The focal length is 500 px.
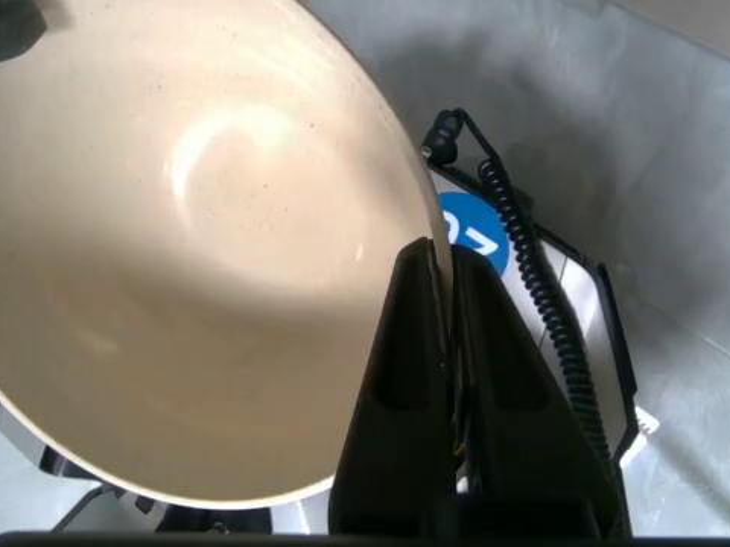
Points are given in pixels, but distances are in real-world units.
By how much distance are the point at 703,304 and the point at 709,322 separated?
0.075 ft

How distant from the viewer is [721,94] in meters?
0.497

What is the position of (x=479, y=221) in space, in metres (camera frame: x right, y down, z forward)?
(0.096, -0.044, 0.410)

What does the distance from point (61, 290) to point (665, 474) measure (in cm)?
69.3

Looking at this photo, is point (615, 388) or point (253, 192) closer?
point (253, 192)

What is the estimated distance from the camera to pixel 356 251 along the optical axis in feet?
0.602

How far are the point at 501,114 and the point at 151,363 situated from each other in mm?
533

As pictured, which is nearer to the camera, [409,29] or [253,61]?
[253,61]

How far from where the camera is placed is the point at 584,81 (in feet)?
1.826

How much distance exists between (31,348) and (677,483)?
705 millimetres

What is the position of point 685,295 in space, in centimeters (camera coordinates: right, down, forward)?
(37.5, 2.6, 55.2)

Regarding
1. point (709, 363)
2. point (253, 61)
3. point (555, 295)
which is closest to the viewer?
point (253, 61)

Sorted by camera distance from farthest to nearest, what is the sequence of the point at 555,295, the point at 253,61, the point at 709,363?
1. the point at 709,363
2. the point at 555,295
3. the point at 253,61

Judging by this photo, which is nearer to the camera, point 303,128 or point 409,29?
point 303,128

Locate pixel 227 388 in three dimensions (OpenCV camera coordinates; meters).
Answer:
(-0.053, 0.044, 0.198)

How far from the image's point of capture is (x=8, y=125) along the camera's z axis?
17.1 centimetres

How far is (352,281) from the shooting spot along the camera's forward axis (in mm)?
187

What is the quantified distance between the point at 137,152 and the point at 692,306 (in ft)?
1.952

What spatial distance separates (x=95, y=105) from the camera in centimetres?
17.6

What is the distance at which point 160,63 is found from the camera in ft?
0.546

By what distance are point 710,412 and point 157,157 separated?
2.136 feet

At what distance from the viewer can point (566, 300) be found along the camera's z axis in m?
0.387

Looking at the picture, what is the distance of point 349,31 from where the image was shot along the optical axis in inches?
26.83
